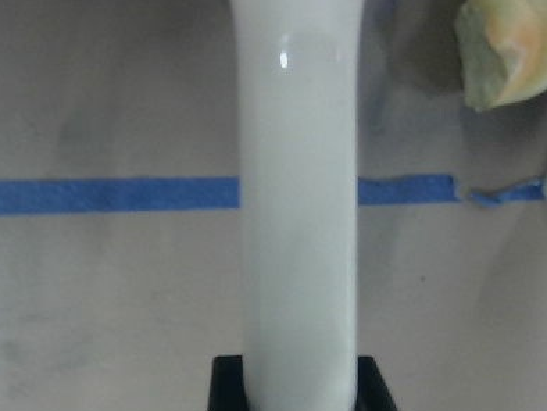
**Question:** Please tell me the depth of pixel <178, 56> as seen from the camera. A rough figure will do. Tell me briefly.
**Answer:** Relative to the camera, pixel <178, 56> sits at a depth of 176 millimetres.

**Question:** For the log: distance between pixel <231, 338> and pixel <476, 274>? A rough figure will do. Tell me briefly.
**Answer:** Pixel <231, 338> and pixel <476, 274> sit about 91 millimetres from each other.

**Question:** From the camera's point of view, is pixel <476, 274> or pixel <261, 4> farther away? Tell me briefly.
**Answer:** Measured from the camera, the farther of pixel <261, 4> and pixel <476, 274> is pixel <476, 274>.

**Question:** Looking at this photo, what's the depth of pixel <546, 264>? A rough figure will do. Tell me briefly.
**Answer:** The camera sees pixel <546, 264> at a depth of 241 millimetres.

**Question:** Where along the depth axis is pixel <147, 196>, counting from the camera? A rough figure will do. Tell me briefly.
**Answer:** From where the picture was taken, pixel <147, 196> is about 185 millimetres away.

